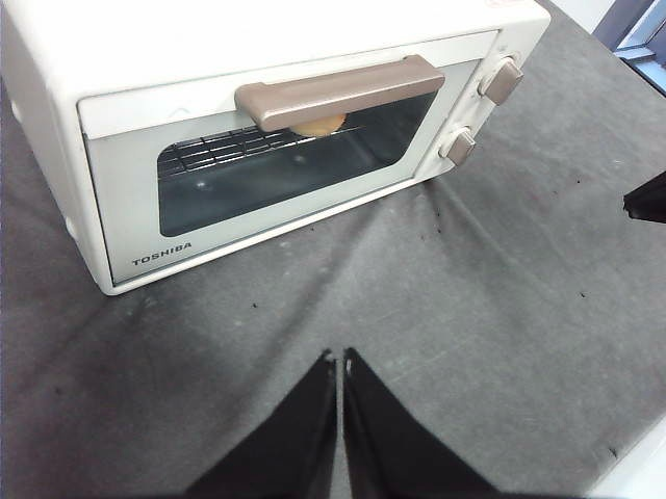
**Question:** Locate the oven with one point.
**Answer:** [124, 209]

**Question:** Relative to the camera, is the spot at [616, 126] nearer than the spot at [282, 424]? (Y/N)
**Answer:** N

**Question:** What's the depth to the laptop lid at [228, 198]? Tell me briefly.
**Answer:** I don't see any laptop lid in this image.

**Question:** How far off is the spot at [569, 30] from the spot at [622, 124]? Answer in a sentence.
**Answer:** The direct distance between the spot at [622, 124] and the spot at [569, 30] works out to 10.2 inches.

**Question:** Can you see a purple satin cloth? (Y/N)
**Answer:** N

